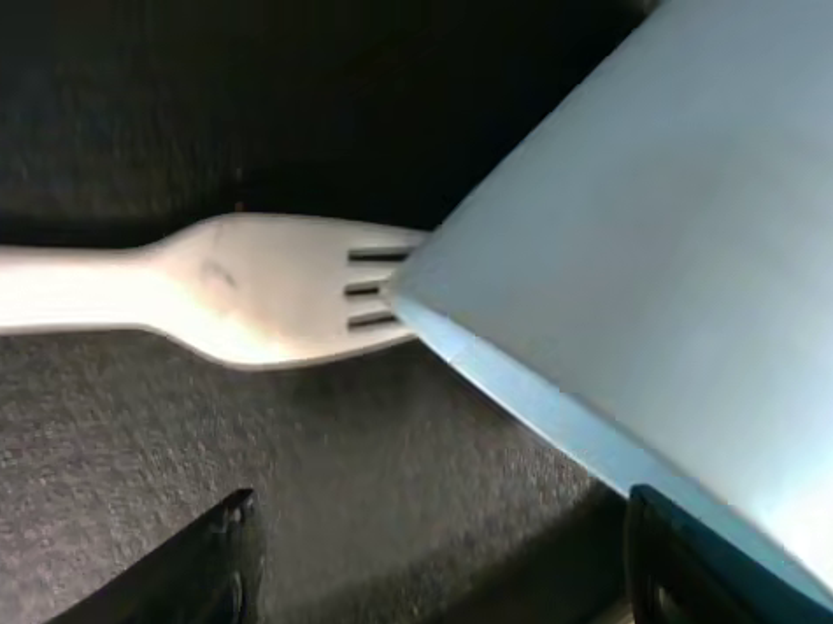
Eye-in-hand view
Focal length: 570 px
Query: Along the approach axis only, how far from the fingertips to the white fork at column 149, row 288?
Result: around 1.8 centimeters
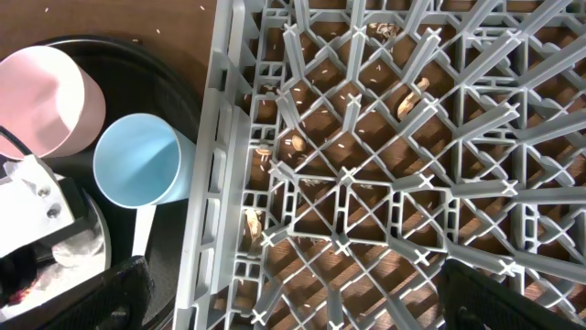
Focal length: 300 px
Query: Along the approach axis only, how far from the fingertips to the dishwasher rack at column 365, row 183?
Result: around 18.2 centimeters
